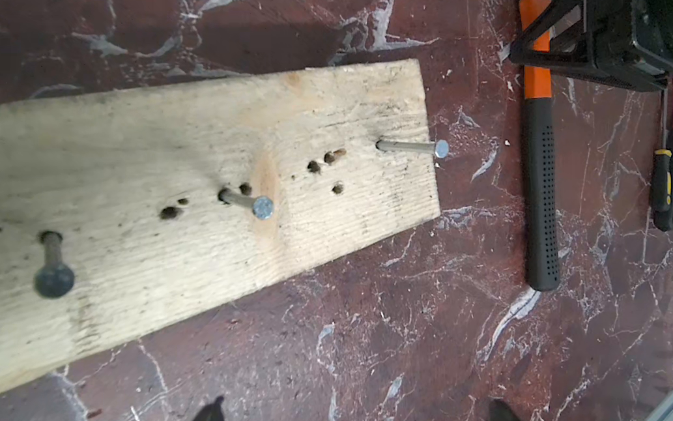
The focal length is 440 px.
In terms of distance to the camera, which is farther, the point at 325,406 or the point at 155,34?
the point at 325,406

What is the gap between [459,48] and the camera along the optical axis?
0.948ft

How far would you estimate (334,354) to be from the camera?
0.823ft

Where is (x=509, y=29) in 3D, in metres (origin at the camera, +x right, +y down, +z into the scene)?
(0.131, -0.128, 0.316)

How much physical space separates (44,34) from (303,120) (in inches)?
4.08

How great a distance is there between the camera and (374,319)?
265 mm

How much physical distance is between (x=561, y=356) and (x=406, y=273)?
0.193 meters

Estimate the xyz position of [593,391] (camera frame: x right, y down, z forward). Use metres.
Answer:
(0.235, 0.153, 0.406)

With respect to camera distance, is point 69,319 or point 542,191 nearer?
point 69,319

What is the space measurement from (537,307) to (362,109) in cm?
24.2

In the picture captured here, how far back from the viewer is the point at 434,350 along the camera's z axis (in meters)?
0.293

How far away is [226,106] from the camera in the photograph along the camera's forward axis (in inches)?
6.64

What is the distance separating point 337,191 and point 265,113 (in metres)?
0.047

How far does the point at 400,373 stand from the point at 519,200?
0.502 feet

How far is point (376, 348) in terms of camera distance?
0.267 m

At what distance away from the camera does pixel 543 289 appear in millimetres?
343

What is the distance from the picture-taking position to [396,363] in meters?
0.276

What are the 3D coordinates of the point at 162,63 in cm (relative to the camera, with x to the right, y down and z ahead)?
(-7.6, -6.1, 19.1)

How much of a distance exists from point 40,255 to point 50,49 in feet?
0.258

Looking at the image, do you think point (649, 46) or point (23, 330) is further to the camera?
point (649, 46)

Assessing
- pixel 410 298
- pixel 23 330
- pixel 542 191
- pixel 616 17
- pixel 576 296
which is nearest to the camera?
pixel 23 330

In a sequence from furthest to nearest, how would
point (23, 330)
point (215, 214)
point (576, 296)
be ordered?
point (576, 296) → point (215, 214) → point (23, 330)

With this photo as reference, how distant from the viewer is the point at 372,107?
0.674 feet
